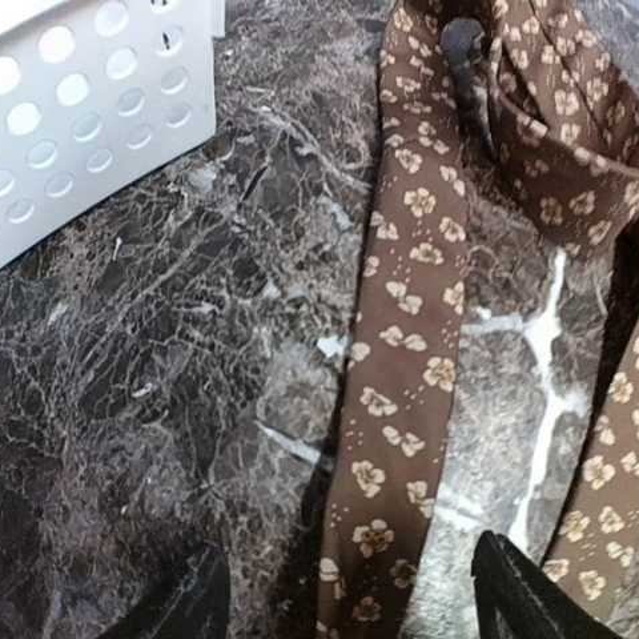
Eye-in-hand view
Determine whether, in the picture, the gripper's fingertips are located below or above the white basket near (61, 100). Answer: below
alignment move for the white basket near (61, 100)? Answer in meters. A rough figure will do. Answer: left: 0.07 meters and up: 0.10 meters
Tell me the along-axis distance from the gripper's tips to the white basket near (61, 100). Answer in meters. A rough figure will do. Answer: 0.04 meters
